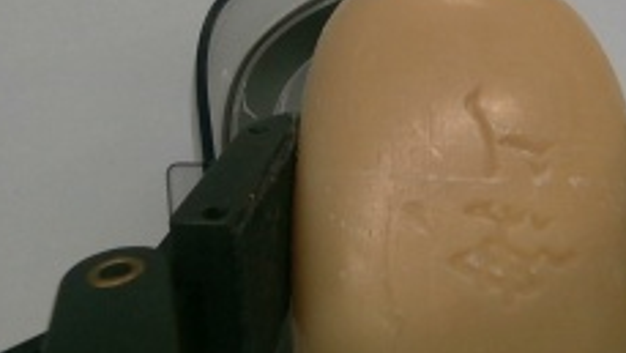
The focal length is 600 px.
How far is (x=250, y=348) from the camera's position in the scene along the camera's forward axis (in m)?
0.077

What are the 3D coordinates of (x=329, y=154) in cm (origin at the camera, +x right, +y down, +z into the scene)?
(0.3, -0.3, 8.8)

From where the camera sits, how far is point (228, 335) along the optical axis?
0.075 metres

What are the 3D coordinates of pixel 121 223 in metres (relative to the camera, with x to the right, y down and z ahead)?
(-0.051, 0.012, 0.175)

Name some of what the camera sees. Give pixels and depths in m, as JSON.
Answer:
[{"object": "tan oval soap bar", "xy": [477, 244], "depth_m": 0.078}, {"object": "pale translucent soap dish", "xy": [250, 45], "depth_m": 0.143}]

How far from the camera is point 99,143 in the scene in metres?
0.186

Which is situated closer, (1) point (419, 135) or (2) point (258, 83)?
(1) point (419, 135)

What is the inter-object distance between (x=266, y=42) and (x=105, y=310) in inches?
3.50

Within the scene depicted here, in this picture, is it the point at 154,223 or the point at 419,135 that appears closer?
the point at 419,135

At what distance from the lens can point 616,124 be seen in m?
0.086

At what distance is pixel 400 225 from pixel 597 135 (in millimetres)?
33

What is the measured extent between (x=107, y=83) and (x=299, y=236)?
12.9 cm

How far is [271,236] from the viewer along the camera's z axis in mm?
83

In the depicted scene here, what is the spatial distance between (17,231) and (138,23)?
7.3 centimetres

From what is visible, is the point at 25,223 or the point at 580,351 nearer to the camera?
the point at 580,351

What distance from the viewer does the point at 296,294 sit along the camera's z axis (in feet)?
0.287

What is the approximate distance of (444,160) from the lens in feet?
0.271

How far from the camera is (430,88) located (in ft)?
0.285
